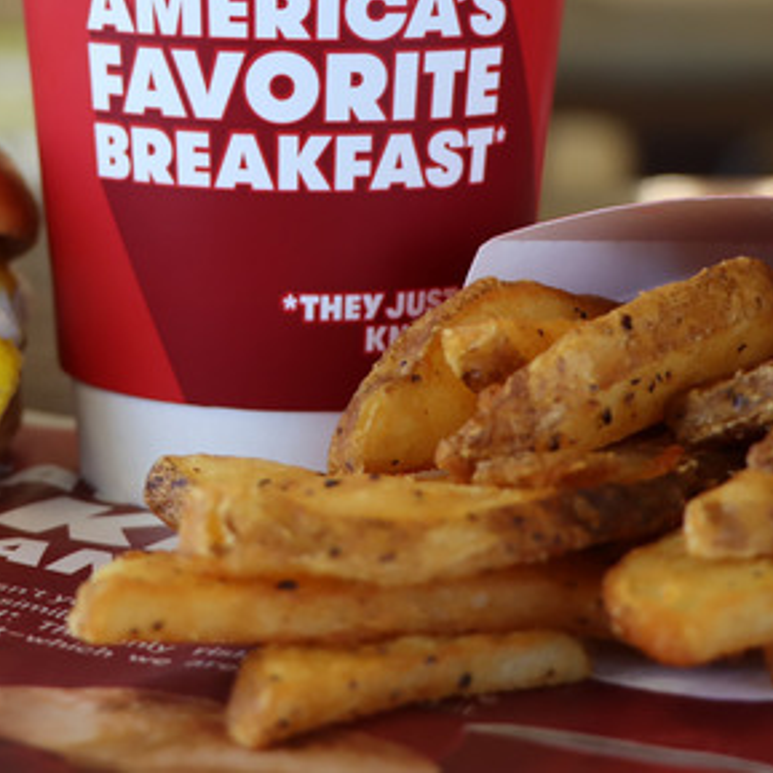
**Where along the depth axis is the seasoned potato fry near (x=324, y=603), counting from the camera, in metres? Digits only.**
0.339

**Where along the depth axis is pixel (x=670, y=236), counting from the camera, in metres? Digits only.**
0.421

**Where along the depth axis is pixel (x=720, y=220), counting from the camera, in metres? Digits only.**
0.419

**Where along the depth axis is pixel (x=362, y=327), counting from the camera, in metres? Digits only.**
0.417

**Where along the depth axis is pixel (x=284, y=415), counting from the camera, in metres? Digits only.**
0.418

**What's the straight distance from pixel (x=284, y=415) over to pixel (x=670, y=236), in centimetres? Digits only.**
6.0

